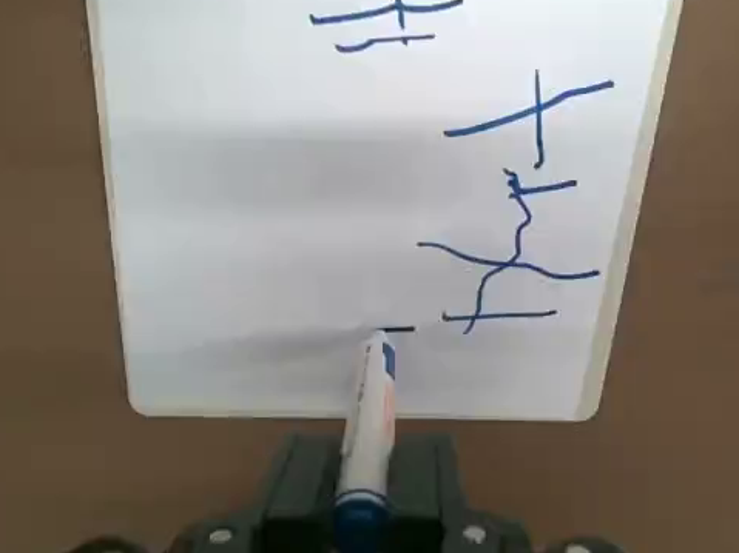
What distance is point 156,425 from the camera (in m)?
0.286

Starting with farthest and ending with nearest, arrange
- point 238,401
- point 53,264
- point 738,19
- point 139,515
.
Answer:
point 139,515
point 238,401
point 53,264
point 738,19

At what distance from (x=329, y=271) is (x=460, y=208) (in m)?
0.062

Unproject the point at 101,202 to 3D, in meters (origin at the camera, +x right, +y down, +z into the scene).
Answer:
(-0.108, -0.030, 0.248)

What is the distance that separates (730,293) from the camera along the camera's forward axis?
26.6cm

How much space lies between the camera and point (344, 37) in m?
0.224

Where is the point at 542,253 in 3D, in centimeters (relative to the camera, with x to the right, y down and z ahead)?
(7.6, -1.0, 25.6)

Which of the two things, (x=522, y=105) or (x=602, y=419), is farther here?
(x=602, y=419)

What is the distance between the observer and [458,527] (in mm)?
102

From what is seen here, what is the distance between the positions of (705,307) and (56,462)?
316 millimetres

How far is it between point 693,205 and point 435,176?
4.50 inches

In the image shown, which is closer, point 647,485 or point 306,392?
point 306,392

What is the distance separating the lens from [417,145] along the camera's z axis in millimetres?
239

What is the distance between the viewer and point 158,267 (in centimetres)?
25.7

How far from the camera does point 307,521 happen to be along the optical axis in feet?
0.353

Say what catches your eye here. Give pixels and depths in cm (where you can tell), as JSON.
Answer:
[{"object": "paper", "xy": [295, 167], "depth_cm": 24.2}, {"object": "blue pen", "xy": [366, 413]}]

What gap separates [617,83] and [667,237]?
0.238 feet

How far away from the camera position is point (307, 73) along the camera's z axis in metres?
0.229
